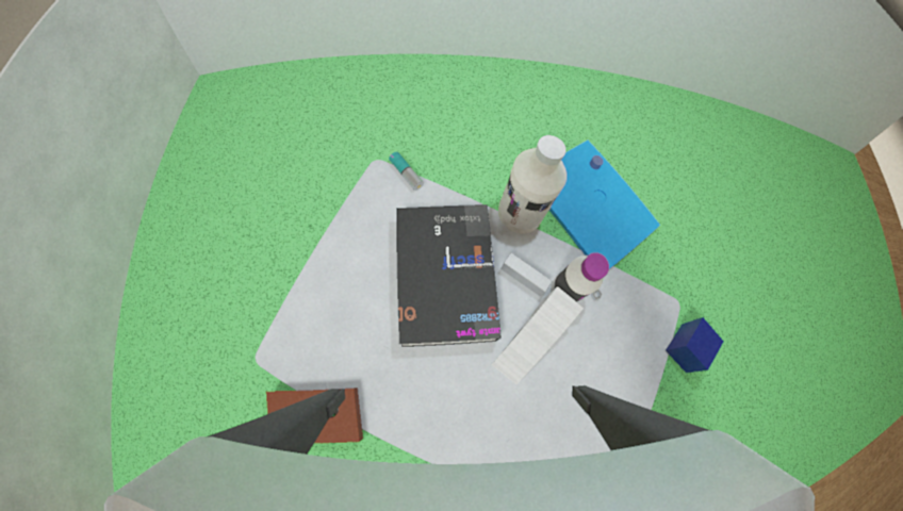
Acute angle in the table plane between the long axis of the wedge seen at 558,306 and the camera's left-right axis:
50 degrees
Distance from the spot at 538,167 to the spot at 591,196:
7.1 inches
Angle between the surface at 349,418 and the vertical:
90 degrees
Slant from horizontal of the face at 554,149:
0 degrees
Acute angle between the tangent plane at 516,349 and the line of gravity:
62 degrees
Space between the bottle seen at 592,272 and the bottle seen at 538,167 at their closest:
2.8 inches
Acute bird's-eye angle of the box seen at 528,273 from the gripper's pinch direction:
36 degrees
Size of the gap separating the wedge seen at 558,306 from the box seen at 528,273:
0.2 inches
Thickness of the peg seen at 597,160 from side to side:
0.7 inches
